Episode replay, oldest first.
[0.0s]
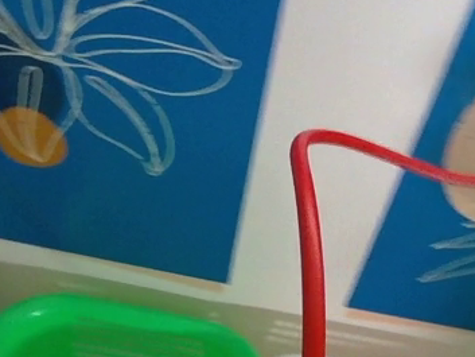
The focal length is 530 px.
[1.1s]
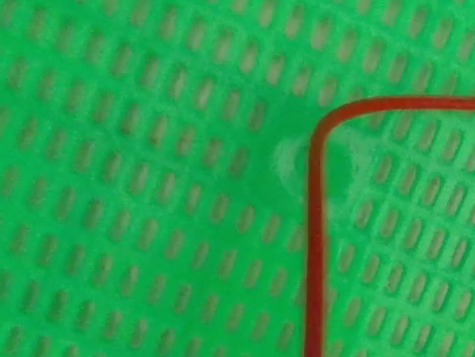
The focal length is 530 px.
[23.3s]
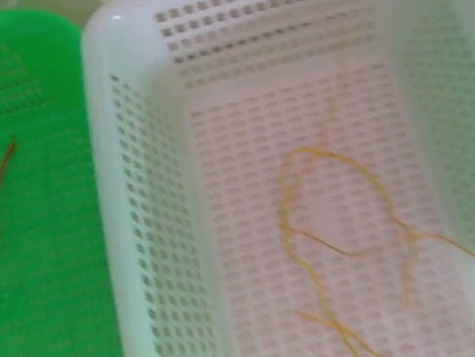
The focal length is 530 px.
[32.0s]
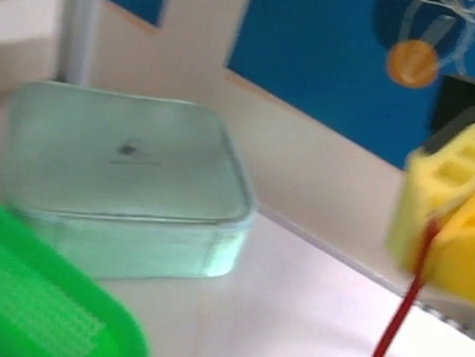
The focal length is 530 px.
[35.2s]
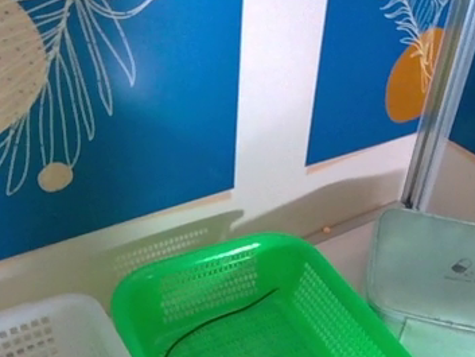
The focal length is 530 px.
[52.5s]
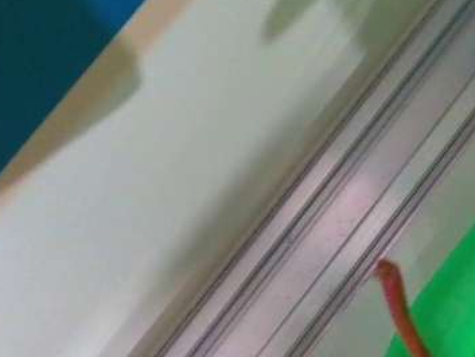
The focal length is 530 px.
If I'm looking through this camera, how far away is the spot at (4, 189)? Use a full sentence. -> From the lens, the spot at (4, 189) is about 10.8 cm away.
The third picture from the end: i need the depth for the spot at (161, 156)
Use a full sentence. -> From the lens, the spot at (161, 156) is about 62.3 cm away.
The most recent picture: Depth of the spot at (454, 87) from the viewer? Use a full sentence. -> The range from the camera to the spot at (454, 87) is 22.3 cm.
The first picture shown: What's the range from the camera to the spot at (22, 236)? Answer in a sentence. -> The distance between the camera and the spot at (22, 236) comes out to 55.3 cm.
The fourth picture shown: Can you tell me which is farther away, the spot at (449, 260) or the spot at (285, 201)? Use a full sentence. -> Measured from the camera, the farther of the spot at (449, 260) and the spot at (285, 201) is the spot at (285, 201).
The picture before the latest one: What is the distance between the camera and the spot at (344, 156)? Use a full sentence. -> The z-distance from the camera to the spot at (344, 156) is 84.4 cm.
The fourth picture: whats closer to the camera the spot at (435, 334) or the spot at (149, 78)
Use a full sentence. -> Looking at the spot at (435, 334) and the spot at (149, 78), the camera sits closer to the spot at (435, 334).
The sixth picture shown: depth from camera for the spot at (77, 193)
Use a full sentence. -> Along the camera's viewing axis, the spot at (77, 193) is 12.8 cm out.
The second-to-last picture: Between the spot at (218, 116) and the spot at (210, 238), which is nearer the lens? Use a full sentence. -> Of the spot at (218, 116) and the spot at (210, 238), the one nearer the lens is the spot at (218, 116).
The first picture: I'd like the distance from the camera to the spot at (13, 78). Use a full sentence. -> From the lens, the spot at (13, 78) is about 44.2 cm away.
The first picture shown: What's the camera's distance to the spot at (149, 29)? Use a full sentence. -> Measured from the camera, the spot at (149, 29) is 39.6 cm away.
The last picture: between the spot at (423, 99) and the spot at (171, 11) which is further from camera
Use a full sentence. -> Of the spot at (423, 99) and the spot at (171, 11), the one sitting further away is the spot at (423, 99).
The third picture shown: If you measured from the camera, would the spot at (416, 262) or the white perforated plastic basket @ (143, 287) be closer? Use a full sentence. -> Of the spot at (416, 262) and the white perforated plastic basket @ (143, 287), the lower depth value goes to the white perforated plastic basket @ (143, 287).
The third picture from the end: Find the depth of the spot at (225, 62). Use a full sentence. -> Looking through the camera, the spot at (225, 62) is about 75.7 cm away.
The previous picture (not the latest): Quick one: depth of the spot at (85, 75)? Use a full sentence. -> In camera coordinates, the spot at (85, 75) has a depth of 55.8 cm.
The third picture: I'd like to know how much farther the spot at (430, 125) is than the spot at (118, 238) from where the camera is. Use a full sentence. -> Seen from the camera, the spot at (430, 125) lies further off than the spot at (118, 238) by about 7.6 cm.
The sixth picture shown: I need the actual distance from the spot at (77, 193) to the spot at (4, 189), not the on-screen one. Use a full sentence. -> The spot at (4, 189) lies at a distance from the spot at (77, 193) of about 2.2 cm.
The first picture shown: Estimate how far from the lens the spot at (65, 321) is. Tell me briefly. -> The spot at (65, 321) sits 54.6 cm from the camera.
